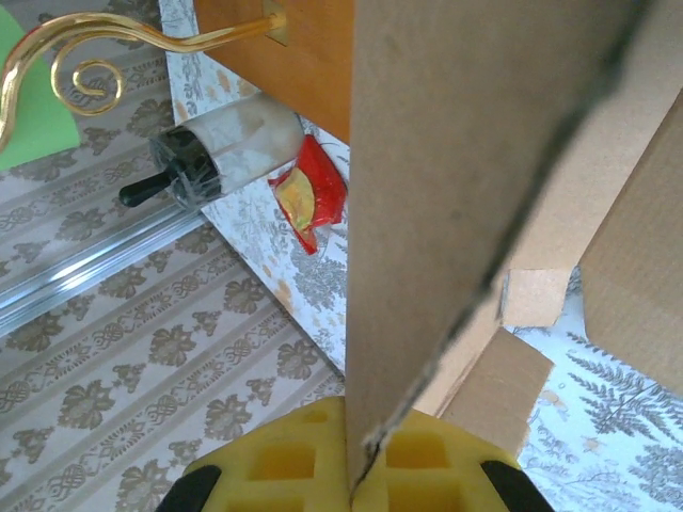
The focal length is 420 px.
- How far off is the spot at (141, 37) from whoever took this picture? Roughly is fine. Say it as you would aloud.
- two hundred twenty-three millimetres
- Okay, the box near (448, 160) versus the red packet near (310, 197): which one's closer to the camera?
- the box
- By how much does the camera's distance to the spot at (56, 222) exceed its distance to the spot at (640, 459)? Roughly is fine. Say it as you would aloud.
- two hundred eighty-four millimetres
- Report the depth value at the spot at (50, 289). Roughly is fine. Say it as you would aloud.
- six hundred eighteen millimetres
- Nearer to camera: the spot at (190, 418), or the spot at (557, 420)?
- the spot at (557, 420)
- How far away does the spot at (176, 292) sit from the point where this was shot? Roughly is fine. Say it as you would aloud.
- six hundred eighty-seven millimetres
